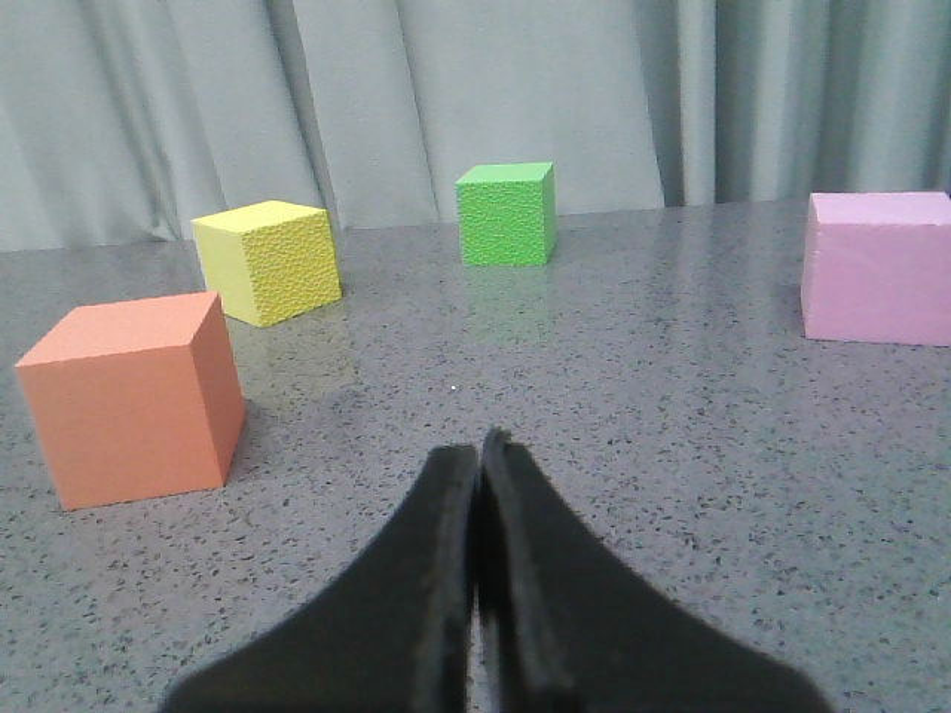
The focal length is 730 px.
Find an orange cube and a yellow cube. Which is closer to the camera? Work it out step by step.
Orange cube: pixel (130, 385), depth ≈ 26.5 cm
Yellow cube: pixel (269, 256), depth ≈ 43.4 cm
Depths: 26.5 < 43.4
Closer: orange cube
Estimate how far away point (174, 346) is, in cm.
26.2
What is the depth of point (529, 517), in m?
0.09
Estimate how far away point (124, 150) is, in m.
0.64
